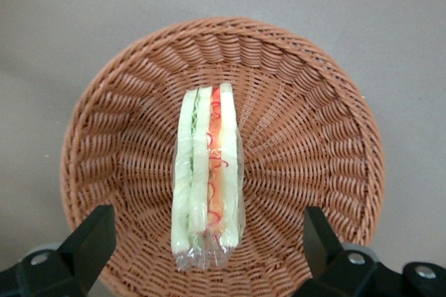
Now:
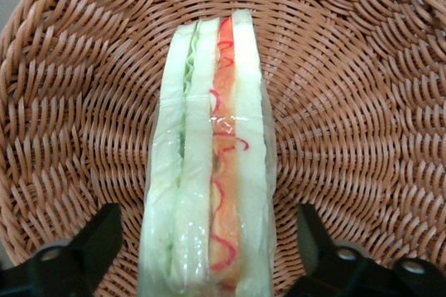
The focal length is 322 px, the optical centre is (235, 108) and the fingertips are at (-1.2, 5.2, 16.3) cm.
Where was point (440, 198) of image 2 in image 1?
[350, 198]
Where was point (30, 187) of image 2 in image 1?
[88, 193]
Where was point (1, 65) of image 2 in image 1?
[80, 116]
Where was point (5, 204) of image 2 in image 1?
[75, 203]
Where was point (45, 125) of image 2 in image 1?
[99, 152]
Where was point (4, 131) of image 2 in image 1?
[77, 156]
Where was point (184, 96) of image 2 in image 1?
[192, 136]
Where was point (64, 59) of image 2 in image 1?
[114, 110]
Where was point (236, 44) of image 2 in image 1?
[222, 105]
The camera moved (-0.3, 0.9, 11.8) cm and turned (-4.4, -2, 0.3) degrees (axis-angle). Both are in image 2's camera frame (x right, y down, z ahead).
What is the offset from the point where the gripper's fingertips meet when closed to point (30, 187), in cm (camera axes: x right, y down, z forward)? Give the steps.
In image 1: (88, 193)
Lens distortion: small
Corrected for the turn = (88, 193) rotated by (4.4, 2, -0.3) degrees = (104, 167)
Disparity in x = 104 - 30 = 74 px
Pixels from centre = 104 - 235 = -131 px
Depth = (focal length · move right - pixels from centre · move ahead) / disparity = (322 · (-0.3) - (-131) · 11.8) / 74 = (-96.6 - (-1545.8)) / 74 = 1449.2 / 74 = 19.6 cm
Right of the camera = (x - centre x) · depth / focal length = (30 - 235) · 19.6 / 322 = -12.5 cm
Down from the camera = (y - centre y) · depth / focal length = (187 - 108) · 19.6 / 322 = 4.8 cm
From the fingertips = (right, down, depth) - fingertips = (-12.5, 4.8, 19.6) - (-1.2, 5.2, 16.3) = (-11.3, -0.4, 3.3) cm
Between the fingers? no
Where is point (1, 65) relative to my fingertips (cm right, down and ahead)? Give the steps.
In image 1: (80, 116)
Lens distortion: small
Corrected for the turn = (80, 116) rotated by (4.4, 2, -0.3) degrees = (93, 92)
Disparity in x = 93 - 1 = 92 px
Pixels from centre = 93 - 235 = -142 px
Depth = (focal length · move right - pixels from centre · move ahead) / disparity = (322 · (-0.3) - (-142) · 11.8) / 92 = (-96.6 - (-1675.6)) / 92 = 1579 / 92 = 17.2 cm
Right of the camera = (x - centre x) · depth / focal length = (1 - 235) · 17.2 / 322 = -12.5 cm
Down from the camera = (y - centre y) · depth / focal length = (65 - 108) · 17.2 / 322 = -2.3 cm
From the fingertips = (right, down, depth) - fingertips = (-12.5, -2.3, 17.2) - (-1.2, 5.2, 16.3) = (-11.3, -7.5, 0.9) cm
Between the fingers? no
